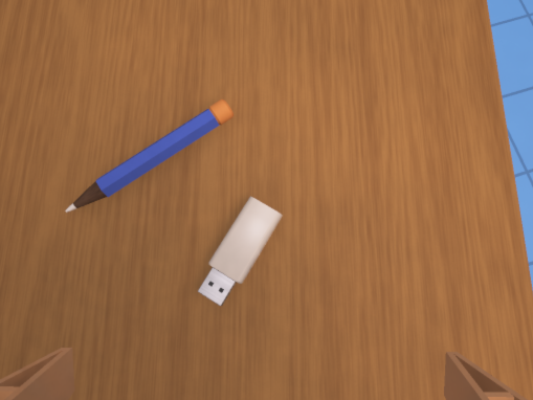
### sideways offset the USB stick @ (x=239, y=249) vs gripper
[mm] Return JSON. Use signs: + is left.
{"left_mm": 15}

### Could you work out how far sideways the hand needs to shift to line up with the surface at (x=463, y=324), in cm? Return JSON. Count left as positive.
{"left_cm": -8.3}

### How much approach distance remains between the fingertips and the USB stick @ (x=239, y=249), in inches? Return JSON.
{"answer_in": 3.1}

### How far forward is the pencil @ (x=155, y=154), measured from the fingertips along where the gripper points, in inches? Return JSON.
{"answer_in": 3.7}

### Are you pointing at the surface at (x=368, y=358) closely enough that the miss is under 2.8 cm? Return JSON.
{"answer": false}

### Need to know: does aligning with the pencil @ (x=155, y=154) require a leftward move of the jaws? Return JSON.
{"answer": true}

